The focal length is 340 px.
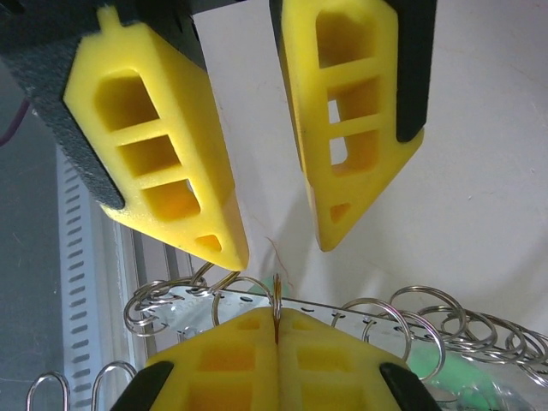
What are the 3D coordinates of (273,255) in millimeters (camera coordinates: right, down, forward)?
(1, 34, 232)

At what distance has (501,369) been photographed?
6.50 inches

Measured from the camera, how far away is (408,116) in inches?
2.77

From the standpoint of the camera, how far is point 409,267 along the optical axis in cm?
20.0

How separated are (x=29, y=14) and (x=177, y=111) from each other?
1.08 inches

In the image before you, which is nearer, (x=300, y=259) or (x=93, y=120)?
(x=93, y=120)

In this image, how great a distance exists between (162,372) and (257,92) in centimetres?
24.5

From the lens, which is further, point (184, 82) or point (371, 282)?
point (371, 282)

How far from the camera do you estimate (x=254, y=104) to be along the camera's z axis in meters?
0.27

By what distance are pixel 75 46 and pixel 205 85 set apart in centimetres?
4.4

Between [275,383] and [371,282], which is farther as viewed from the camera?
[371,282]

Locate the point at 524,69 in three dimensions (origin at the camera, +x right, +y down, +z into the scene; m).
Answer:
(0.156, -0.084, 0.207)

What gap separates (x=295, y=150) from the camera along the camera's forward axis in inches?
9.73

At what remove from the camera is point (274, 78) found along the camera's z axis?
0.888 ft

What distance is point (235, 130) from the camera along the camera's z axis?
271 millimetres

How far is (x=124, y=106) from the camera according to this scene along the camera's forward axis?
0.07 metres

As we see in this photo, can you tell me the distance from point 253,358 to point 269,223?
0.567 ft

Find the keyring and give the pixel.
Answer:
(351,304)
